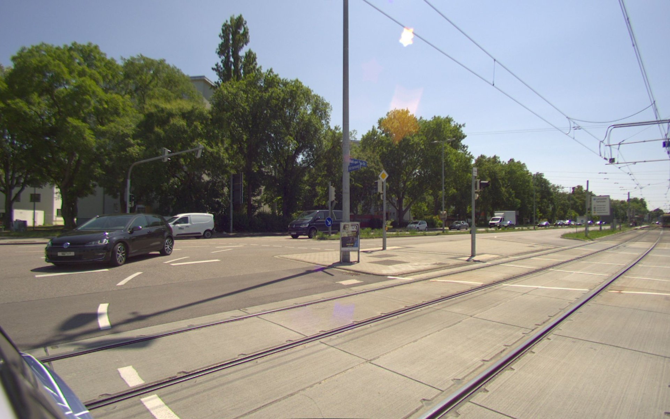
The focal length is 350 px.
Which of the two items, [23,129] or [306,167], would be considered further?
[306,167]

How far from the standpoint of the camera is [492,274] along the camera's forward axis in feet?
31.4

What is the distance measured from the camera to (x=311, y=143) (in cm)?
3547

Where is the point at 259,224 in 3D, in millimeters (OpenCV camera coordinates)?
(-7181, 1566, 35432)

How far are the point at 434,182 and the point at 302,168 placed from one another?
26176mm

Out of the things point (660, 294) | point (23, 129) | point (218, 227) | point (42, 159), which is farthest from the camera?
point (42, 159)

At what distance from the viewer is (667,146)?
1908 centimetres

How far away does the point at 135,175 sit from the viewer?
30974 millimetres

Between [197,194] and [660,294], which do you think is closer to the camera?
[660,294]

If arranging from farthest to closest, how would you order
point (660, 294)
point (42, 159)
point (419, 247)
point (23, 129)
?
point (42, 159), point (23, 129), point (419, 247), point (660, 294)

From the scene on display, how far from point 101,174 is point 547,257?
33.7 m

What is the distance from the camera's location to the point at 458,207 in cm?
7335

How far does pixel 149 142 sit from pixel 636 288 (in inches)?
1198

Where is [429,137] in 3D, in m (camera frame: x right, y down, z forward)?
(16.08, -11.15, 56.08)

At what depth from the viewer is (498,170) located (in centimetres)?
7741

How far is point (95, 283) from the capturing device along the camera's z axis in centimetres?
746

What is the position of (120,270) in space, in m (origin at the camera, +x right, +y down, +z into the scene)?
(-5.40, 1.56, 8.98)

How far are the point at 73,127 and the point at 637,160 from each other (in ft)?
142

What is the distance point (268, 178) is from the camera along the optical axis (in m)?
39.7

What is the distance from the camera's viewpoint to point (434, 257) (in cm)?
1304

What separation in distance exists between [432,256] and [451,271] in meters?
3.31

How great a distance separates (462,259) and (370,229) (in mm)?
41936

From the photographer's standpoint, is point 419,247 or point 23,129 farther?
point 23,129
